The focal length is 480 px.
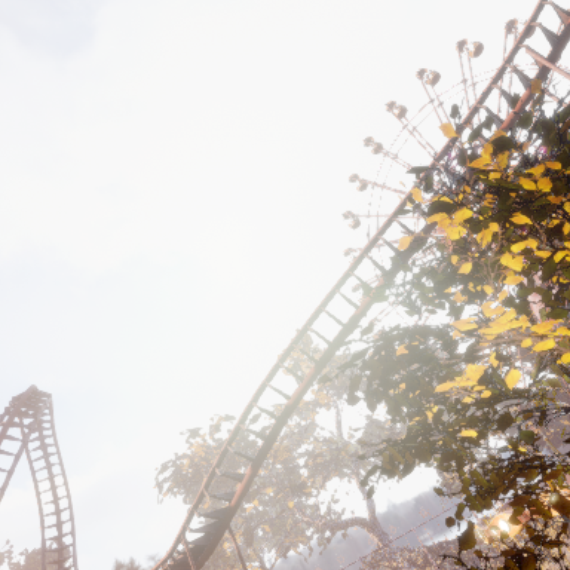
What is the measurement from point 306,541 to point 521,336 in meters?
72.5

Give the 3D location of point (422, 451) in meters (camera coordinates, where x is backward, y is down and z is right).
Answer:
(-5.61, 1.83, 1.48)

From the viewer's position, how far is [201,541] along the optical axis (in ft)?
64.9

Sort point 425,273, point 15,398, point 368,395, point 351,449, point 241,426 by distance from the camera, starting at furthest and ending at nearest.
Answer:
1. point 351,449
2. point 15,398
3. point 241,426
4. point 368,395
5. point 425,273

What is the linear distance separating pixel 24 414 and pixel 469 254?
29.6 meters

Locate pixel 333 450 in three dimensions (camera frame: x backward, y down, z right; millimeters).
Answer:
(-63465, 21008, 5703)

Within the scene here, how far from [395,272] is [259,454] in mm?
8867

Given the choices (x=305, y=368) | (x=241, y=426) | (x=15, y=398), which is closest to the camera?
(x=241, y=426)

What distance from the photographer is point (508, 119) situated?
1896 centimetres

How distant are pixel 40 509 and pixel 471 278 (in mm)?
39620

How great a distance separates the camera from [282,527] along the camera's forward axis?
8077 centimetres

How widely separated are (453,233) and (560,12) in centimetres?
1818

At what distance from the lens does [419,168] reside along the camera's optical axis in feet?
13.8

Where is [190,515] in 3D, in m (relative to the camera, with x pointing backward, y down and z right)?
(-18.88, 9.01, -3.82)

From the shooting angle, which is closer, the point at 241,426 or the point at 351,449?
the point at 241,426

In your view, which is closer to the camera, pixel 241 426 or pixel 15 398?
pixel 241 426

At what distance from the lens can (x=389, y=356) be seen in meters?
5.90

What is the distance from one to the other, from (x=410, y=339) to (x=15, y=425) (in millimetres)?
28657

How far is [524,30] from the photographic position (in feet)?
61.0

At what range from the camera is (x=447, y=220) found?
16.0 ft

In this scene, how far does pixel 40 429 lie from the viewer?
34.8 meters

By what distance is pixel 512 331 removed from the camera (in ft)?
15.1

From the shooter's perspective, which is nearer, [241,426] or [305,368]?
[241,426]
